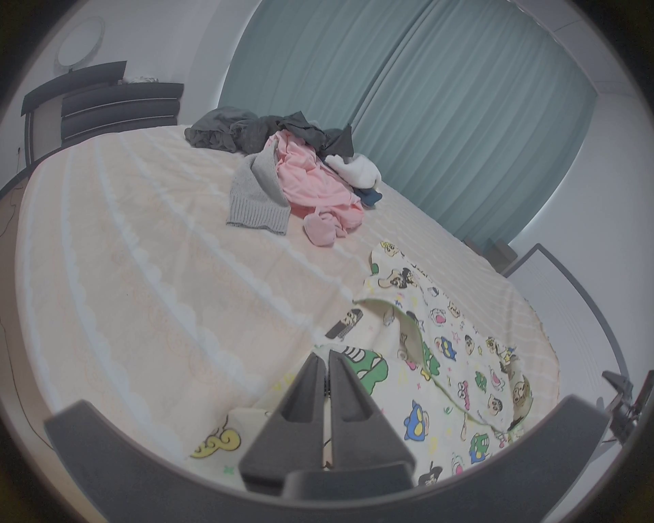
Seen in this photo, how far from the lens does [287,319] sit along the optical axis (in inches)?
6.77

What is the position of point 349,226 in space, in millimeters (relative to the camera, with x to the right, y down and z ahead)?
(46, -69, 346)

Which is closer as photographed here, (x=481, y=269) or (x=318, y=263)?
(x=318, y=263)

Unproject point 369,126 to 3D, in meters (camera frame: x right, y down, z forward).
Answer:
(0.337, -1.072, 1.168)

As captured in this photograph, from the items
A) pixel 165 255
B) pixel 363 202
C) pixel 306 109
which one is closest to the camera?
pixel 165 255

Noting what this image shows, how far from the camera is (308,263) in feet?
0.800

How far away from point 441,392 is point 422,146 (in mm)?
1530

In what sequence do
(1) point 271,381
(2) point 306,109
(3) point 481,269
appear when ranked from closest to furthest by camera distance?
(1) point 271,381, (3) point 481,269, (2) point 306,109

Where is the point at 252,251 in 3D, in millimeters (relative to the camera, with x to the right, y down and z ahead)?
(-93, -12, 211)

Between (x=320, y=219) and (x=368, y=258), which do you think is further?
(x=368, y=258)

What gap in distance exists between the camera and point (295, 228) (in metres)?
0.284

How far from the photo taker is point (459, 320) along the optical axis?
0.316 meters

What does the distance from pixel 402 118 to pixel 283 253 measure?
149.2cm

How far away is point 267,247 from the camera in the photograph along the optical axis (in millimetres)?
228

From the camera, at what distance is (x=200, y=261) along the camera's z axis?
0.542ft

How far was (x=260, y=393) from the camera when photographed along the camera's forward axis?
114 millimetres

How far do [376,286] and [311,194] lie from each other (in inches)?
7.27

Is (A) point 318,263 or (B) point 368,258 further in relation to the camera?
(B) point 368,258

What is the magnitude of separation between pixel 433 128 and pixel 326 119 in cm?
86.0

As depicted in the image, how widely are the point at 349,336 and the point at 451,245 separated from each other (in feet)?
3.004

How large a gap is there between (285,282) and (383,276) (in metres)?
0.154

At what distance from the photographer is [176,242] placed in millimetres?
163

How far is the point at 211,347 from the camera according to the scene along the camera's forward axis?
4.72 inches
